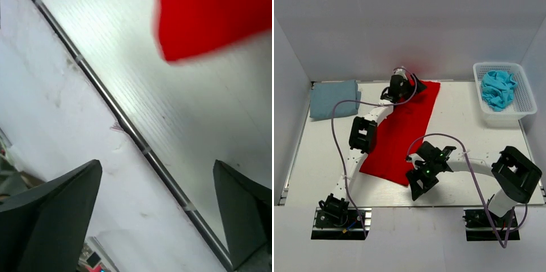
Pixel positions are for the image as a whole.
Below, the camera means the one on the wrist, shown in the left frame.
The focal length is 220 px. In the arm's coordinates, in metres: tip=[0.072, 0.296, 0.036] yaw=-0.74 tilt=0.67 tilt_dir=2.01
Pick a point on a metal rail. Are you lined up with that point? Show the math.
Metal rail: pixel (138, 142)
Going straight down, the gripper lands at: (178, 144)
Offset right in the image ≈ -0.040 m
Offset up in the image ≈ -0.014 m
Image right, in the arm's axes = (cos(yaw), sin(yaw)) = (cos(-0.74), sin(-0.74)) = (0.738, -0.674)
Image up, in the arm's axes = (-sin(yaw), cos(yaw)) = (0.674, 0.738)
Move = offset right × image right + offset up × image up = -0.040 × (0.738, -0.674) + (-0.014) × (0.674, 0.738) = (-0.039, 0.017) m
Target = tip + move = (0.072, 0.296) + (-0.039, 0.017) = (0.033, 0.313) m
Length of the move = √((-0.039)² + 0.017²) = 0.043 m
Lined up (within 0.02 m)? 0.043 ≥ 0.02, so no
